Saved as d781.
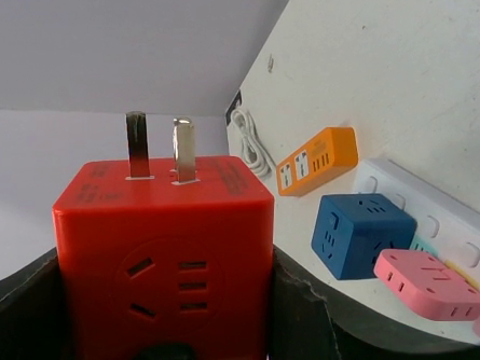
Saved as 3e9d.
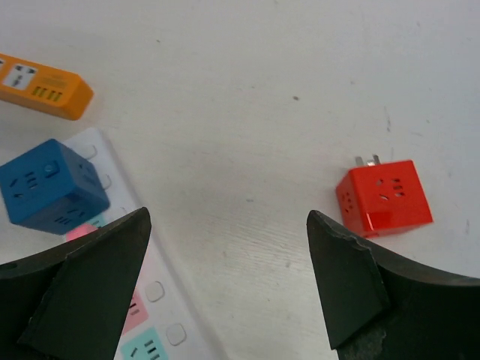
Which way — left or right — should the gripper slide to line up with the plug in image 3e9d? Left
